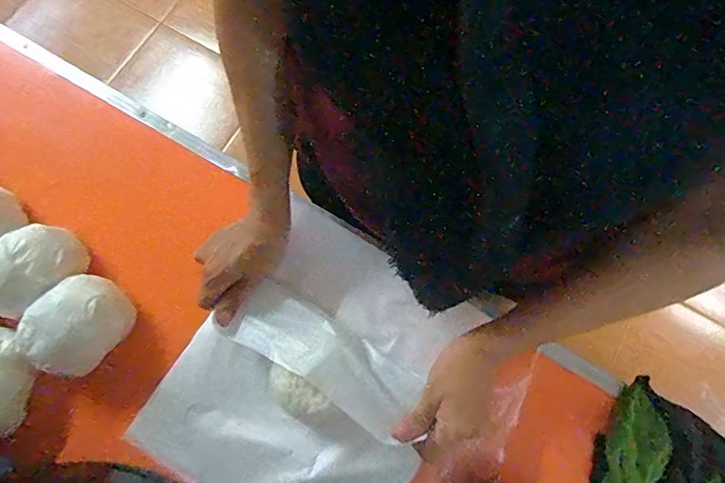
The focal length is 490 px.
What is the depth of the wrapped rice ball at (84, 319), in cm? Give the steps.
Edges: (30, 364), (118, 286)
Actual size ≈ 10.9 cm
Apparent size = √((118 − 30)² + (364 − 286)²) = 118 px
Depth = focal length × actual size ÷ apparent size = 490 × 10.9 ÷ 118 = 45.3 cm
